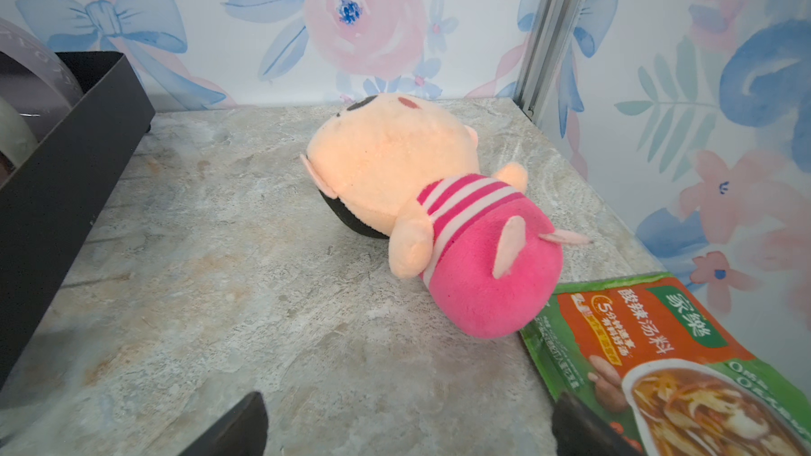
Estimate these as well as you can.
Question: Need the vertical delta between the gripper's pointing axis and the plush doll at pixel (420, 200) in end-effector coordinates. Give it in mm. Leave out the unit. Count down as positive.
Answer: -25

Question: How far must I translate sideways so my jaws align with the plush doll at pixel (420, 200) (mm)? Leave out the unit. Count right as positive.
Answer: 3

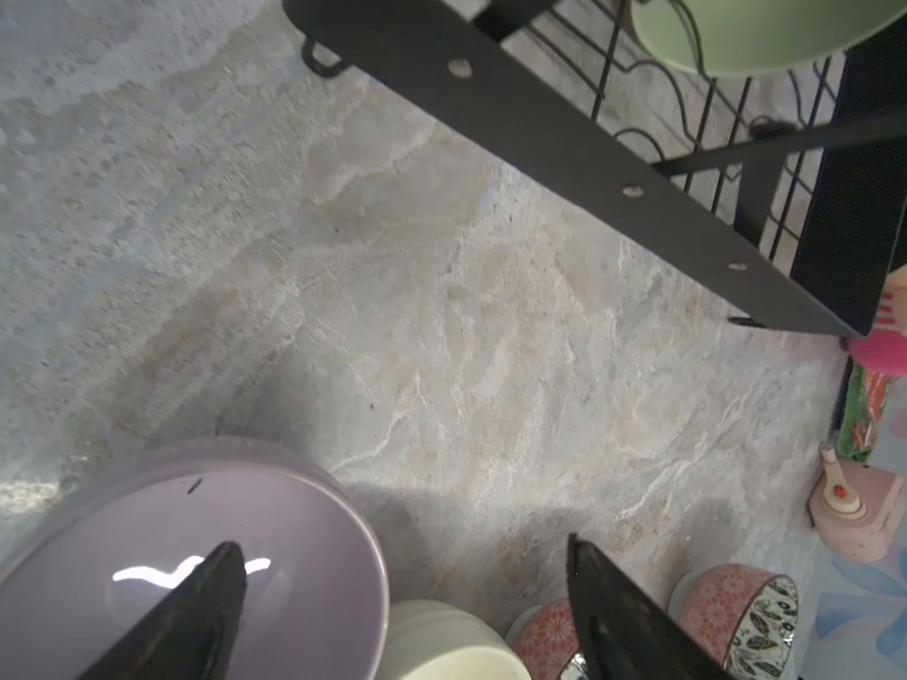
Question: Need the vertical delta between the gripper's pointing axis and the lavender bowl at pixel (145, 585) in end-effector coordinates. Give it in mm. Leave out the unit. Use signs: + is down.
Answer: 68

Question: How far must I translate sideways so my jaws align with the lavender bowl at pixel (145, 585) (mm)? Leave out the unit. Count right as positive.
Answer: -106

